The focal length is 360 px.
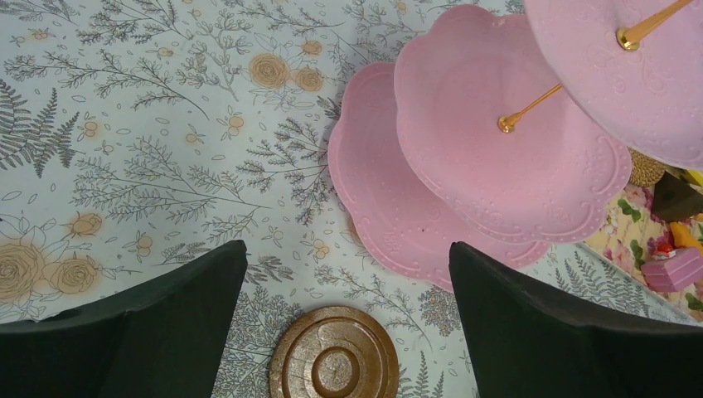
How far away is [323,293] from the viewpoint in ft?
1.036

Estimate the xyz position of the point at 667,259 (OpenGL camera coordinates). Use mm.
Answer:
(362, -65, -406)

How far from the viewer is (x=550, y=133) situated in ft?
0.960

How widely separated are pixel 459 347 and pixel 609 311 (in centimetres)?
28.7

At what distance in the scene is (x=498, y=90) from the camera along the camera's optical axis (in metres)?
0.289

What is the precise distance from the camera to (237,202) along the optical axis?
0.314 metres

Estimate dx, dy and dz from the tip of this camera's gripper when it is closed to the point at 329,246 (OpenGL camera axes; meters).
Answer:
(-0.020, -0.022, -0.179)

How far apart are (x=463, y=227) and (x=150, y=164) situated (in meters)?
0.298

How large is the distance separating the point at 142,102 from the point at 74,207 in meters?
0.104

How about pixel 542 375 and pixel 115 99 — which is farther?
pixel 115 99

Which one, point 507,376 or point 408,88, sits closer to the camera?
point 507,376

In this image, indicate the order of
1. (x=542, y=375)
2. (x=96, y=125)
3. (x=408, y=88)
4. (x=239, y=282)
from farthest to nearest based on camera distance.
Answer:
(x=96, y=125)
(x=408, y=88)
(x=239, y=282)
(x=542, y=375)

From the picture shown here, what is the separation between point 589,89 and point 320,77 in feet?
0.862

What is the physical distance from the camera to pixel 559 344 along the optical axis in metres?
0.072

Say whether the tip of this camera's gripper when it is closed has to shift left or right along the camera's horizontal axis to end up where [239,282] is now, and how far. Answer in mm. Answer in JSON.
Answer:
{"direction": "left", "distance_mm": 43}

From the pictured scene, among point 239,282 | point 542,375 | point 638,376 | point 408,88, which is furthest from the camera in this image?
point 408,88

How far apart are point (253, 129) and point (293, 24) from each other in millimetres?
131

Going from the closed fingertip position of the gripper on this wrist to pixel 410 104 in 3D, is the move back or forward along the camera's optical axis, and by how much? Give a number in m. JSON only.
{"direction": "forward", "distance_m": 0.109}

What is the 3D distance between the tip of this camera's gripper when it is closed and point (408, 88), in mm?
156

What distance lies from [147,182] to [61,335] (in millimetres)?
276

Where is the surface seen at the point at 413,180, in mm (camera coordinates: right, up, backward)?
(61, 23, -362)

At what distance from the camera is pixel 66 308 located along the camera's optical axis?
26.1cm

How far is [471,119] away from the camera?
0.913 feet

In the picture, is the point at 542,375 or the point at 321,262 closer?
the point at 542,375

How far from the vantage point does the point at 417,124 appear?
25.7 centimetres

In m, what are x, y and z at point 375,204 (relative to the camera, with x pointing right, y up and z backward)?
(0.022, -0.002, -0.343)

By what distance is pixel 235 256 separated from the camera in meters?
0.137
